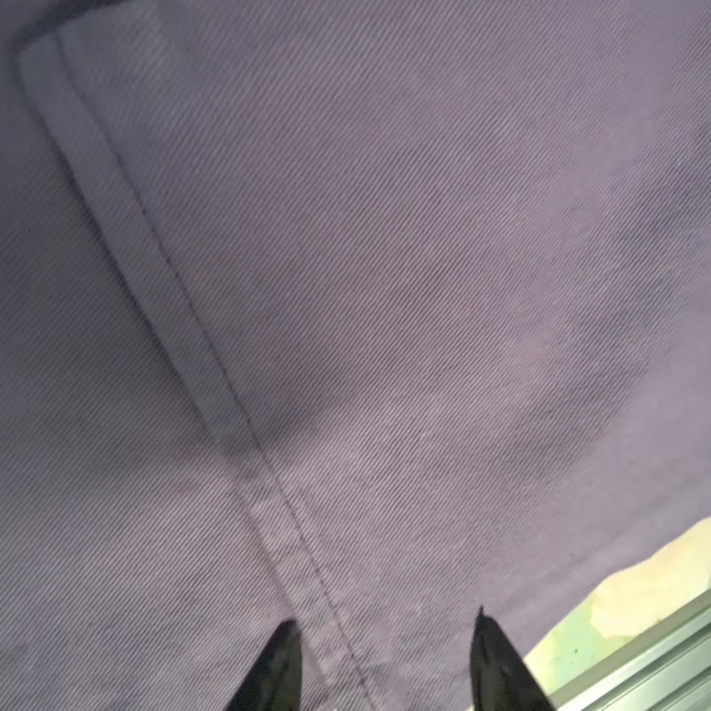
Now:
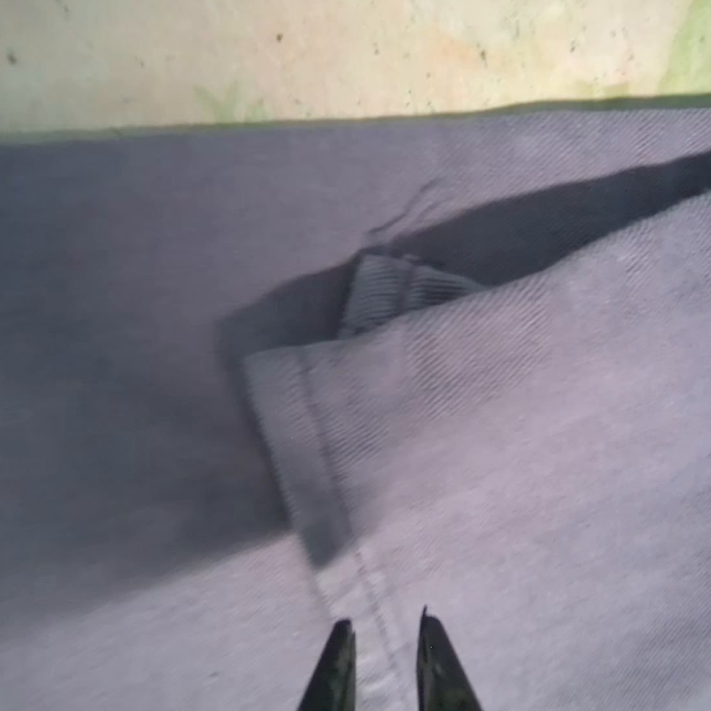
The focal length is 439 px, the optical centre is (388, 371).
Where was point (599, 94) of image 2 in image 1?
out of view
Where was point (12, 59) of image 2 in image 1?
out of view
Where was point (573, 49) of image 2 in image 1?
out of view
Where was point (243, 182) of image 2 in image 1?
out of view
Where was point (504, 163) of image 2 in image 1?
out of view
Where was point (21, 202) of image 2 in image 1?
out of view
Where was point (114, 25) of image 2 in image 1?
out of view
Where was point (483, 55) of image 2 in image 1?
out of view
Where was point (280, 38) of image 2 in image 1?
out of view
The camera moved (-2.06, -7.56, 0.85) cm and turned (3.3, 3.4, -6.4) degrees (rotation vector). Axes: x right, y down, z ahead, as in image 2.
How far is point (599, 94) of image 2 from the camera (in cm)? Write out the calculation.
Match in image 1: out of view, so can't triangulate
Estimated depth: about 12.7 cm
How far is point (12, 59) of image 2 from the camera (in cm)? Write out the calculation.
Match in image 1: out of view, so can't triangulate
Estimated depth: about 8.6 cm
